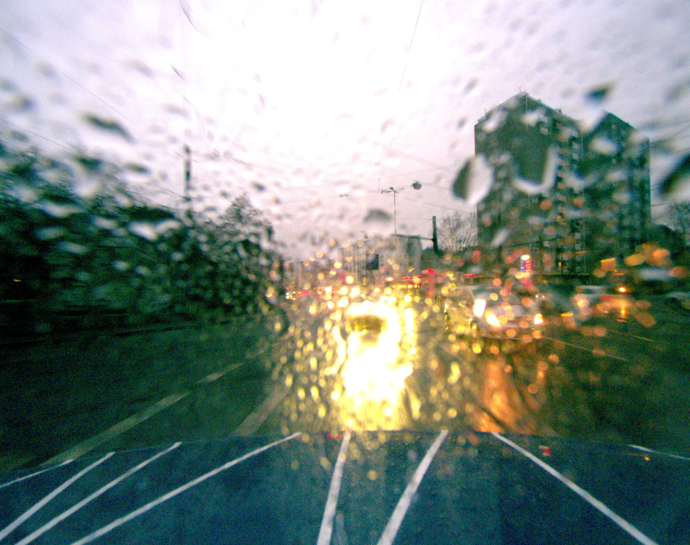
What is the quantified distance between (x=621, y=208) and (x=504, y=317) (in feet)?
305

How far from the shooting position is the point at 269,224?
21.4m

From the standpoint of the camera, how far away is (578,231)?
231 feet

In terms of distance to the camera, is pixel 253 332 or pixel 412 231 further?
pixel 412 231

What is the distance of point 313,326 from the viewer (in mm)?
13407

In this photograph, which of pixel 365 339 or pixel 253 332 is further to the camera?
pixel 365 339

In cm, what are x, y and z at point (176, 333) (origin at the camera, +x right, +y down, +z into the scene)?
(-751, 276, 1271)

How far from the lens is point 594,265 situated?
231 feet

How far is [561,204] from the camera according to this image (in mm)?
66732

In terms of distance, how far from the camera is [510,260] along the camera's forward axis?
211 feet

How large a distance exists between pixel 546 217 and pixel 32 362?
76661 mm

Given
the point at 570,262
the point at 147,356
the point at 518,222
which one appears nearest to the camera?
the point at 147,356

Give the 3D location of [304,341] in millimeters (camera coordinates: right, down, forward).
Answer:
(-1333, 2311, 9380)

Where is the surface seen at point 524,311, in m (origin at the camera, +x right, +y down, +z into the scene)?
(4.77, 1.04, 7.42)

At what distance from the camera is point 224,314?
18.2 m

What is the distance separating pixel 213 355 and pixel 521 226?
69911 millimetres

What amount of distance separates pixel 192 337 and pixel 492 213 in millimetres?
72740

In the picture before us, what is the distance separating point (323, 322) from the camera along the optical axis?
15092 mm

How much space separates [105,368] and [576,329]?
14.9 metres

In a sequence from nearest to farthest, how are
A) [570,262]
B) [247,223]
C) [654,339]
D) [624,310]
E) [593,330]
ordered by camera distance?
[654,339] → [593,330] → [624,310] → [247,223] → [570,262]

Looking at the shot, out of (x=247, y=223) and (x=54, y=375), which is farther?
(x=247, y=223)

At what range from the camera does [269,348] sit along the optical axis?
27.1ft

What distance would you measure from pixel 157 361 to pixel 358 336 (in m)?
7.72
